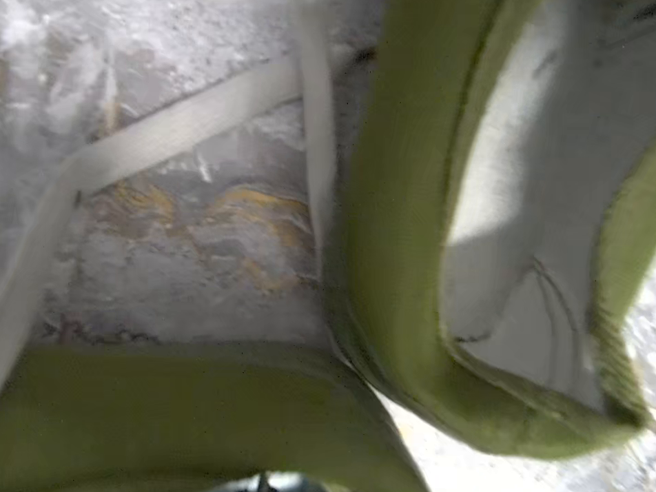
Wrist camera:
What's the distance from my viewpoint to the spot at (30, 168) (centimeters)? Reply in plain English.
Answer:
The camera sees the spot at (30, 168) at a depth of 12.5 cm.
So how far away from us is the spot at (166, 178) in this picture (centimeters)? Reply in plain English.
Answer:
The spot at (166, 178) sits 13.6 cm from the camera.
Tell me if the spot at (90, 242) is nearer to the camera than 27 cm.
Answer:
yep
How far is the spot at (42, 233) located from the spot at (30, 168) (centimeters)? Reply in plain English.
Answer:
The 3D distance between the spot at (42, 233) and the spot at (30, 168) comes to 1.8 cm.
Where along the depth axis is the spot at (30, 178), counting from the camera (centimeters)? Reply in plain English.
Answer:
Seen from the camera, the spot at (30, 178) lies at a depth of 12.6 cm.
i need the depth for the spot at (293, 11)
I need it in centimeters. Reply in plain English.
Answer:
From the lens, the spot at (293, 11) is about 14.2 cm away.
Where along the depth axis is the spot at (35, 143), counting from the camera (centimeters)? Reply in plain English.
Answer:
The camera is separated from the spot at (35, 143) by 12.5 cm.
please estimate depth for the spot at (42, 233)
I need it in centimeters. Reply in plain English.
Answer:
The distance between the lens and the spot at (42, 233) is 12.7 cm.
